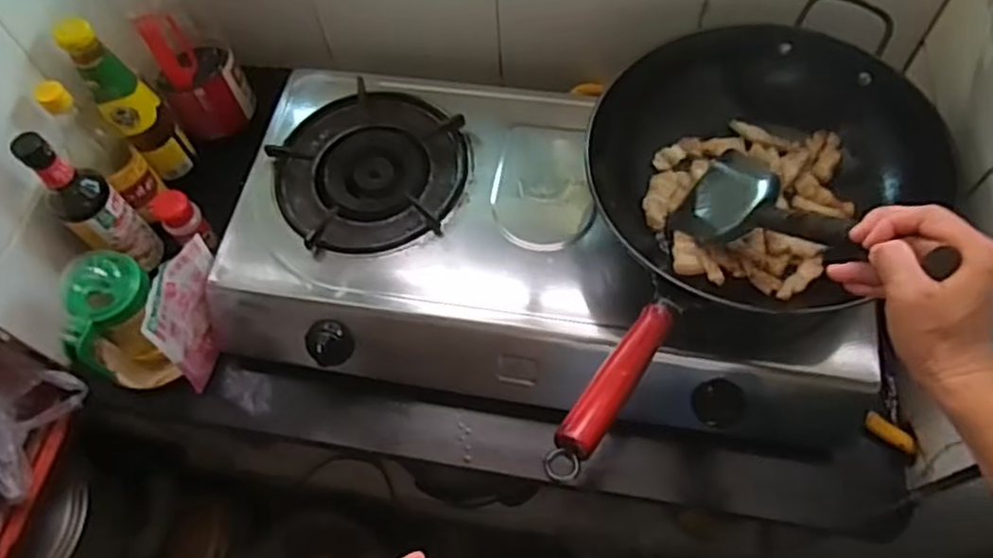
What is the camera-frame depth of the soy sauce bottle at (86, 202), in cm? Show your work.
Edge pixels: (18, 135), (153, 270)
True span across the line of sight ≈ 21.0 cm
Span in pixels = √((153 - 18)² + (270 - 135)²) = 191 px
Focal length ≈ 710 px
Distance from the camera = focal length × true span / span in pixels = 710 × 21.0 / 191 = 78.1 cm
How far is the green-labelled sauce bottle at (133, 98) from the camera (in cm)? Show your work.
Edge pixels: (53, 25), (191, 170)
True span across the line of sight ≈ 23.1 cm
Span in pixels = √((191 - 53)² + (170 - 25)²) = 200 px
Distance from the camera = focal length × true span / span in pixels = 710 × 23.1 / 200 = 82.0 cm
